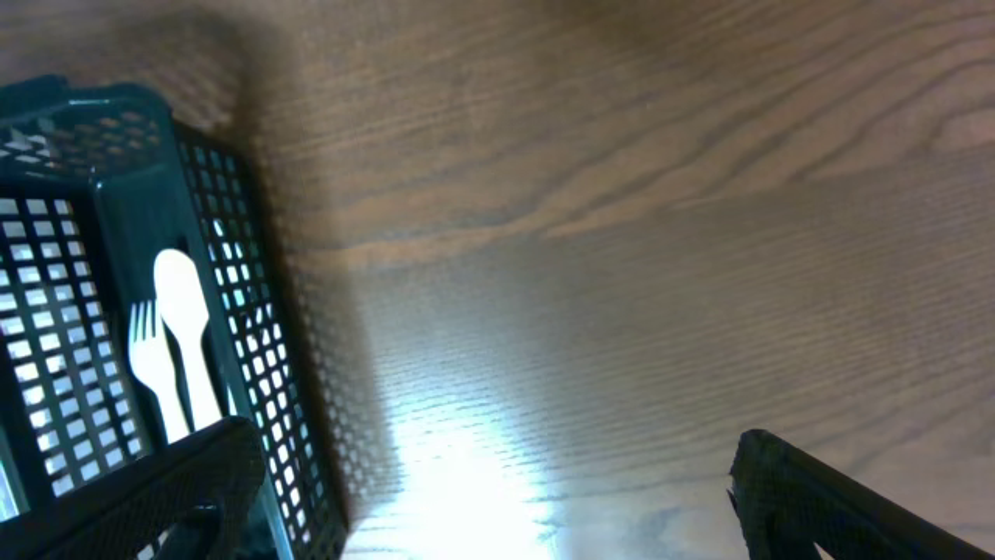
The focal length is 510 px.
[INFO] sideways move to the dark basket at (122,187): 23 cm left
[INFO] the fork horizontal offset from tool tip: 21 cm left
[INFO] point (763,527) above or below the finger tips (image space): below
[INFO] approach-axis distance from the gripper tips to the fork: 19 cm
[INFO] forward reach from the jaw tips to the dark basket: 23 cm
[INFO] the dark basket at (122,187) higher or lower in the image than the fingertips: higher
